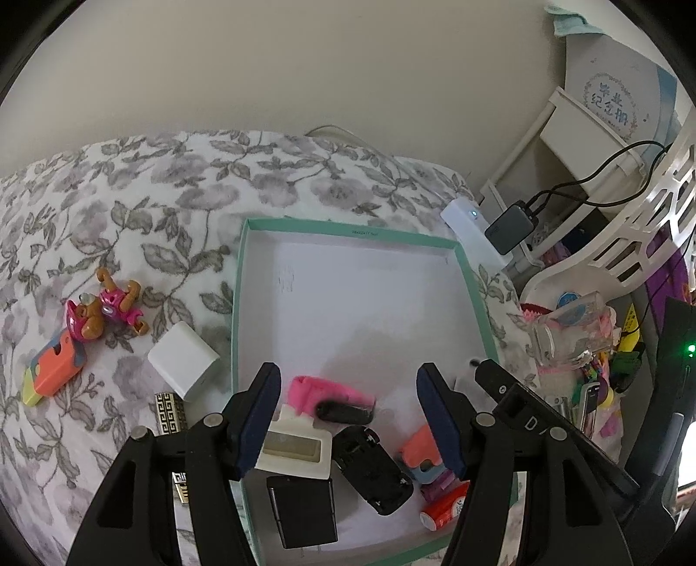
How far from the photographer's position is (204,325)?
0.645 ft

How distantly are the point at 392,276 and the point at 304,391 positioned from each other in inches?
5.92

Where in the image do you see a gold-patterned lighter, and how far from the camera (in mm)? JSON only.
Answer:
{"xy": [168, 414], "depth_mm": 141}

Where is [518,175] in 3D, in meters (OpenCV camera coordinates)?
(0.390, -0.282, 0.468)

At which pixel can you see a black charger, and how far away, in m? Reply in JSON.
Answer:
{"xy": [302, 510], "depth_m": 0.129}

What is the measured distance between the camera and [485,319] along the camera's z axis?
24.9cm

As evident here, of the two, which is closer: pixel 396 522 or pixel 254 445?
pixel 254 445

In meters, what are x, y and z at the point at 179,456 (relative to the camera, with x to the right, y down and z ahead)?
(-0.050, 0.046, 0.058)

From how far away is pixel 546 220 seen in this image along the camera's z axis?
0.574 metres

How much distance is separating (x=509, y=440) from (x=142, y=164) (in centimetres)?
43.5

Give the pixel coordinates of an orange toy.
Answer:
(52,370)

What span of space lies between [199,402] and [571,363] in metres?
0.437

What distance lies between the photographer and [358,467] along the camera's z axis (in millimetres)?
157

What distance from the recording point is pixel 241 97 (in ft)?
0.966

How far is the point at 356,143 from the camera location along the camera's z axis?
0.391m

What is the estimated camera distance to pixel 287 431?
6.15 inches

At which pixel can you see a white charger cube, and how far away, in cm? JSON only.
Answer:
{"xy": [183, 362], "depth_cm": 15.5}

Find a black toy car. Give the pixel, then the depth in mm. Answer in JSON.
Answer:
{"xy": [374, 466], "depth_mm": 159}

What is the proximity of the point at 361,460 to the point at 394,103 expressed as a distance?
0.465m

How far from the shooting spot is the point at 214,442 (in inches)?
2.40

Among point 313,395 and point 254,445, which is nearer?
point 254,445

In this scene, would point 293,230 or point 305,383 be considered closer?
point 305,383

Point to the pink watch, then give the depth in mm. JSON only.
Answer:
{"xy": [332, 395], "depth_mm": 177}
